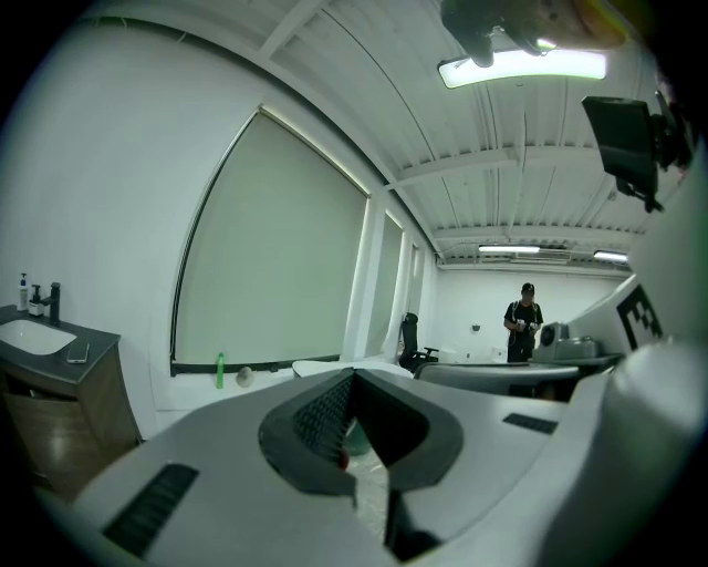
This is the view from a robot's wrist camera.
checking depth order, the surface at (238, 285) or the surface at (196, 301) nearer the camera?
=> the surface at (196, 301)
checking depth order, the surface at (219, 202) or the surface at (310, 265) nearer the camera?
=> the surface at (219, 202)
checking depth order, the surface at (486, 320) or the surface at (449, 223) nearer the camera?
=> the surface at (449, 223)
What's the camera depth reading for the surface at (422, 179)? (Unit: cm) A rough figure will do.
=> approximately 178 cm
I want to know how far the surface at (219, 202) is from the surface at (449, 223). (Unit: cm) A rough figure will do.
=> approximately 351 cm
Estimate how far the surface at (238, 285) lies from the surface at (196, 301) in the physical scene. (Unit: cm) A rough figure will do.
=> approximately 31 cm
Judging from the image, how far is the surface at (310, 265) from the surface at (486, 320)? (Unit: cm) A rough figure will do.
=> approximately 444 cm
